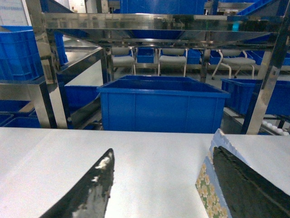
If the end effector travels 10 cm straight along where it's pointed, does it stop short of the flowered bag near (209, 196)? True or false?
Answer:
true
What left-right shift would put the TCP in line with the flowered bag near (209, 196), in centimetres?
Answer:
right 10.8
